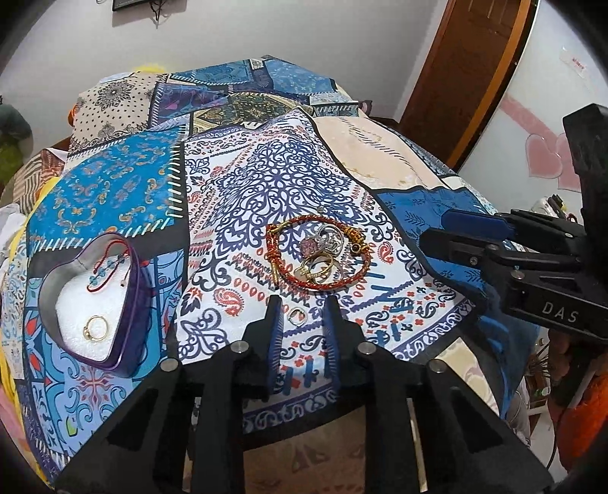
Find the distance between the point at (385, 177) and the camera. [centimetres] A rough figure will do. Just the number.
23
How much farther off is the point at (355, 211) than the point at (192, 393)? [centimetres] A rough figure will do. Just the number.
11
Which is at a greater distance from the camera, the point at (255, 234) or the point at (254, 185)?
point at (254, 185)
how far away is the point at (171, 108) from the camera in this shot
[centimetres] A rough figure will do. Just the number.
43
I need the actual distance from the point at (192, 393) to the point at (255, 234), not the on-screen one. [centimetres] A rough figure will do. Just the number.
10
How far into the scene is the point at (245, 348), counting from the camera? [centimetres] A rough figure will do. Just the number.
8
